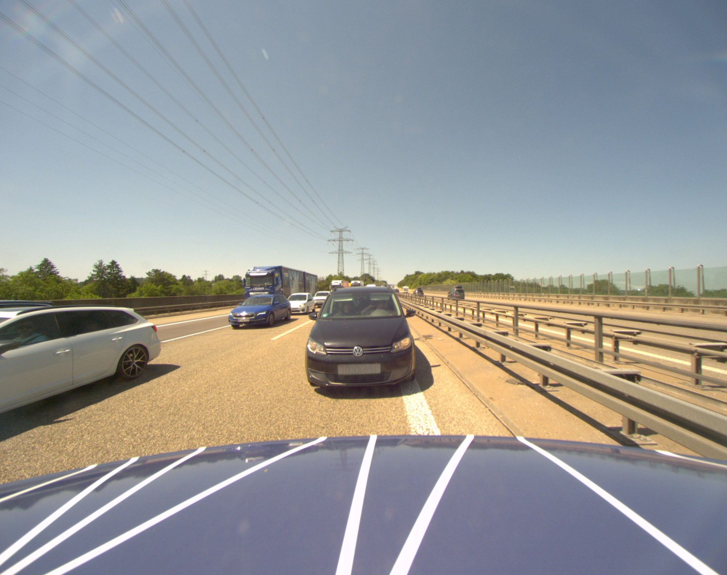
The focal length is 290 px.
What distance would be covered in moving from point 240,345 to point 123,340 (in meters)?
4.20

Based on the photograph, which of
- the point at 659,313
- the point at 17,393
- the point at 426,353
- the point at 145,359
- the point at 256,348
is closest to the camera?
the point at 17,393

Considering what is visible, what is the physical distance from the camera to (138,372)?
553cm

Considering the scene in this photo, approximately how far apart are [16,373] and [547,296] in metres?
46.2

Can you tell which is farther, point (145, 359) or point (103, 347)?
point (145, 359)

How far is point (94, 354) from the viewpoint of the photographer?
15.6 ft

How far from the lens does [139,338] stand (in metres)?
5.72

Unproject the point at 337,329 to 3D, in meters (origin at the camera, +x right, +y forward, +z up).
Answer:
(-0.43, 4.76, -0.70)

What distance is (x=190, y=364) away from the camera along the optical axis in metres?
7.03

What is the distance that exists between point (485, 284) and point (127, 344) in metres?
64.8

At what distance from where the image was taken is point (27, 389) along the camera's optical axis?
150 inches

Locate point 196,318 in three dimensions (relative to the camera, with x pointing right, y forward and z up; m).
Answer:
(-11.64, 20.42, -2.14)

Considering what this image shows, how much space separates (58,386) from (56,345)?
60cm

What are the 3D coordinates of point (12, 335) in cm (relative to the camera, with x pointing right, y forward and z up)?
(-463, 395, -64)

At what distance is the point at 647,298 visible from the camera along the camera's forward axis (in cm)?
2415

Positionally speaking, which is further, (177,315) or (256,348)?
(177,315)

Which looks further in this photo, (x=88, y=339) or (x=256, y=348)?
(x=256, y=348)

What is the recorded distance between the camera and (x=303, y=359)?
4.32 meters

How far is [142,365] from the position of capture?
567 centimetres

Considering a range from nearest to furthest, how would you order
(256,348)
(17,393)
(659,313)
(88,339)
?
(17,393), (88,339), (256,348), (659,313)

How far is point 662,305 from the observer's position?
70.9 ft

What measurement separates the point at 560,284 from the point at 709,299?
1677 cm

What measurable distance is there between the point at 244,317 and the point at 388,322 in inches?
341
